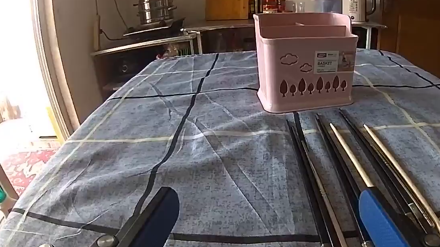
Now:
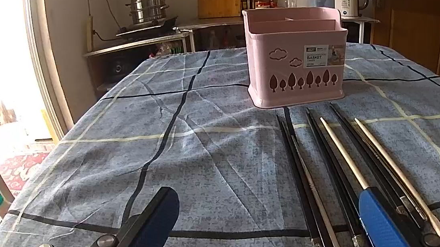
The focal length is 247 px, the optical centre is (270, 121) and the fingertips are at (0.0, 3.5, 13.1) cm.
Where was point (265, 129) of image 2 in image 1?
[275, 134]
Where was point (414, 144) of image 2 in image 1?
[422, 151]
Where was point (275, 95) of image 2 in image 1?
[284, 100]
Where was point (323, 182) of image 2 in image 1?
[333, 188]
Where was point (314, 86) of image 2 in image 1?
[324, 92]
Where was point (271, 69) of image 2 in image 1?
[281, 74]
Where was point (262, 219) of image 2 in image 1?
[273, 224]
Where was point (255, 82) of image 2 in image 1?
[264, 87]
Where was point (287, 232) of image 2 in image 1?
[297, 237]
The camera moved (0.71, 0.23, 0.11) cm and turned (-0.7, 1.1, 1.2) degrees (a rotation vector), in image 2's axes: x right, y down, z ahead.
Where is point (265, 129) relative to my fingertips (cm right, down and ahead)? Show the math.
In image 1: (275, 134)
Lens distortion: small
With the camera's turn undone = (275, 134) rotated by (0.7, -1.1, -1.2) degrees = (270, 131)
Shift in x = 270 - 265 = 5 px, too small to triangulate
Depth ≈ 30.6 cm
Right of the camera = (x - centre x) * depth / focal length = (265 - 270) * 30.6 / 247 = -0.6 cm
Down from the camera = (y - centre y) * depth / focal length = (129 - 121) * 30.6 / 247 = 1.0 cm
Offset = (right, down, depth) - fingertips = (-0.6, 1.0, 30.6) - (0.0, 3.5, 13.1) = (-0.6, -2.5, 17.5) cm
Would closing now pinch that exact spot? no
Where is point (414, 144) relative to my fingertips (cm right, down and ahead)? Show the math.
In image 1: (422, 151)
Lens distortion: too large to triangulate
Depth ≈ 26.2 cm
Right of the camera ≈ 17.5 cm
Down from the camera ≈ 2.8 cm
Offset = (right, down, depth) - fingertips = (17.5, 2.8, 26.2) - (0.0, 3.5, 13.1) = (17.5, -0.7, 13.1) cm
Would closing now pinch that exact spot? no
